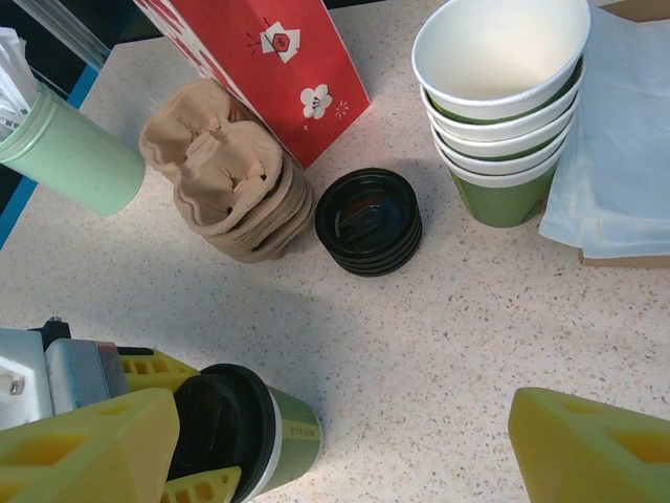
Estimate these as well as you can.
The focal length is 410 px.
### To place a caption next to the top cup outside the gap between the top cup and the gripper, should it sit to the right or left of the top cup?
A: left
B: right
B

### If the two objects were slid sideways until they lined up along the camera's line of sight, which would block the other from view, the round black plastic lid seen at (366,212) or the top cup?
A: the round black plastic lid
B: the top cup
B

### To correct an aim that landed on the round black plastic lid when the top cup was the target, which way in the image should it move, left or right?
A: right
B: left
A

